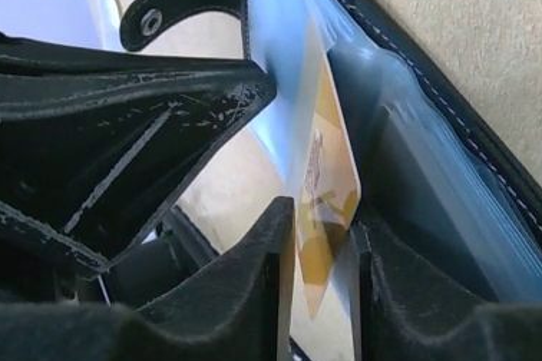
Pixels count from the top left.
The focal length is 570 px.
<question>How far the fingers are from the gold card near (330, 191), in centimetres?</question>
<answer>The gap between the jaw tips and the gold card near (330, 191) is about 0.6 centimetres.</answer>
